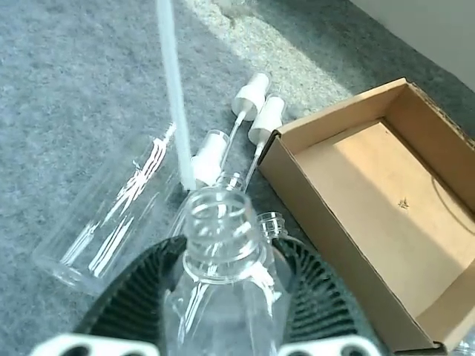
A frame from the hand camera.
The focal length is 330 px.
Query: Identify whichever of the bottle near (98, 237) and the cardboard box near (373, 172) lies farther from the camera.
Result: cardboard box
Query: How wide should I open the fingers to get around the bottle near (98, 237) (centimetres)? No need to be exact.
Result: 4
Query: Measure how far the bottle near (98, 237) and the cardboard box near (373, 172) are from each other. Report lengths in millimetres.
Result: 211
